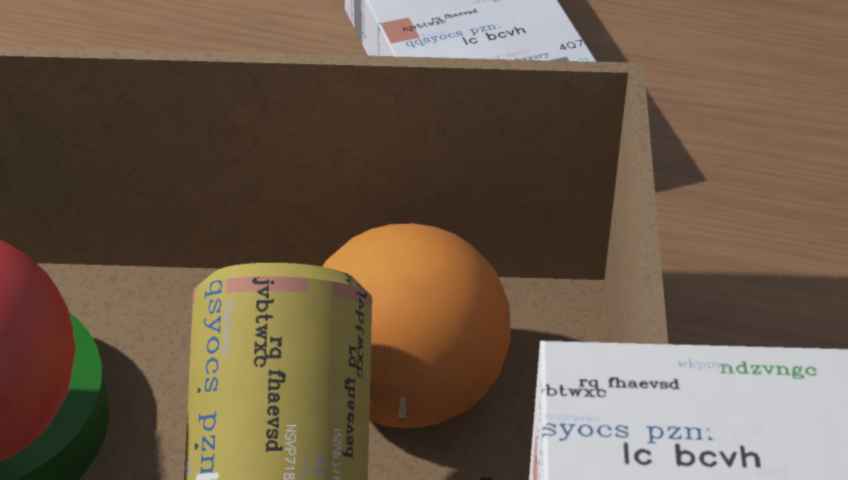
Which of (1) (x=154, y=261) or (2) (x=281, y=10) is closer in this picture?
(1) (x=154, y=261)

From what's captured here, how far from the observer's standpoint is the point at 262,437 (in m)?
0.561

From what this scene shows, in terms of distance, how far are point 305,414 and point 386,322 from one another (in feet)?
0.282

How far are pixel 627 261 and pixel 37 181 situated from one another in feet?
0.832

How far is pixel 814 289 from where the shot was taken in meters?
0.760

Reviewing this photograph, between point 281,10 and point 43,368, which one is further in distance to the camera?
point 281,10

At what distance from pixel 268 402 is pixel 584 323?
213mm

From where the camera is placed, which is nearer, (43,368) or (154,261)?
(43,368)

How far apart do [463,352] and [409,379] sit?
2.3 cm

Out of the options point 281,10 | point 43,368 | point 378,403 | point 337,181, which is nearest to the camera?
point 43,368

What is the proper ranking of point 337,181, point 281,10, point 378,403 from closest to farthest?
point 378,403, point 337,181, point 281,10

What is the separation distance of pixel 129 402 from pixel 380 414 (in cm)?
11.2

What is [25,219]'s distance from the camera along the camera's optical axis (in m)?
0.745

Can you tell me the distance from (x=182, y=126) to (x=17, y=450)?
0.181 metres

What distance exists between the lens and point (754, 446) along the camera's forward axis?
31.6cm

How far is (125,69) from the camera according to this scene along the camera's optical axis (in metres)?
0.684

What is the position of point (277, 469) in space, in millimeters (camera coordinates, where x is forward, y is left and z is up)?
(559, 48, -74)

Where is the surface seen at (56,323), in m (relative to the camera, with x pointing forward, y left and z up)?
(0.563, 0.120, -0.027)

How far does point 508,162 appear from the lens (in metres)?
0.712

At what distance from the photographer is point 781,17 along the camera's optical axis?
0.900m

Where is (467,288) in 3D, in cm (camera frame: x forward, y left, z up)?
(65.3, -1.6, -1.8)

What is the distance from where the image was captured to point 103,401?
0.689 m

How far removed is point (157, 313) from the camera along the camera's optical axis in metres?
0.743
